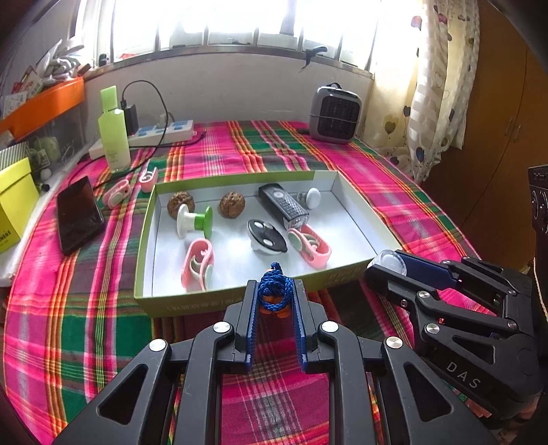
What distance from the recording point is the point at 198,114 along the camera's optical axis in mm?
513

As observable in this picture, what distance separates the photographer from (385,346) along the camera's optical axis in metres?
0.062

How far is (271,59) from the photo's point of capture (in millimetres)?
455

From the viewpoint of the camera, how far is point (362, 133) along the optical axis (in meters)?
0.703

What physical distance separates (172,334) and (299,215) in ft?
0.542

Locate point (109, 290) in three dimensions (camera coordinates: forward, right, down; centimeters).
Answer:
(15.1, -15.8, 5.6)

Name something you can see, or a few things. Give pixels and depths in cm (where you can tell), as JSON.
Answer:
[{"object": "power strip", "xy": [154, 134], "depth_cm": 34.8}, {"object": "green-rimmed white box", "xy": [171, 308], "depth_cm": 13.8}, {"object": "grey heater", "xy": [333, 114], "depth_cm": 40.1}, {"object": "black phone", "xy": [77, 214]}, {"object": "green bottle", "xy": [112, 137], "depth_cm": 24.4}]

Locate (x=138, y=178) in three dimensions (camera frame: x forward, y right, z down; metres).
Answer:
(0.276, -0.213, -0.086)

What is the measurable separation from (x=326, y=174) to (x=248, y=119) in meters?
0.429

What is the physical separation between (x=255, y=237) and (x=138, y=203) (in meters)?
0.171

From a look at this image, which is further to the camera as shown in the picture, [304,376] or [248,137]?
[248,137]

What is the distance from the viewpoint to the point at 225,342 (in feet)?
0.238

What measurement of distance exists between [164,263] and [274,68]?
0.599 meters

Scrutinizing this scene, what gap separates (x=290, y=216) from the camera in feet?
0.704

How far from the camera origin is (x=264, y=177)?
25.0 cm

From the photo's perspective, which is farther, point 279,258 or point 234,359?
point 279,258

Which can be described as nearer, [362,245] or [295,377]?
[295,377]

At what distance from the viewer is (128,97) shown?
393 millimetres
